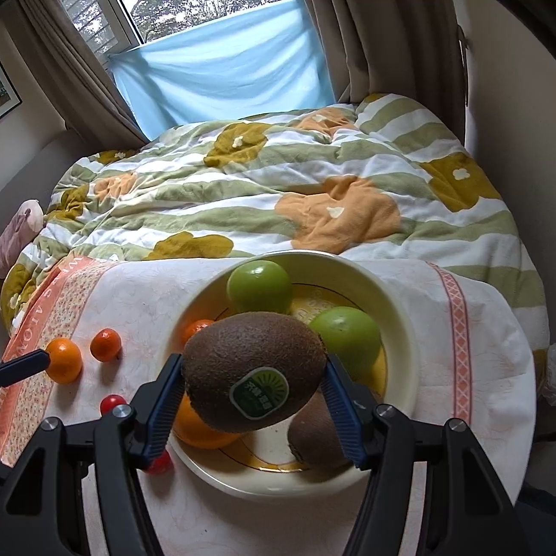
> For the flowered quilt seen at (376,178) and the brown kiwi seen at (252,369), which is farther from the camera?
The flowered quilt.
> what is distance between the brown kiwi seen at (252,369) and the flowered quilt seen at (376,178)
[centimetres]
~59.8 cm.
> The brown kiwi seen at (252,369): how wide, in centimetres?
~5.7 cm.
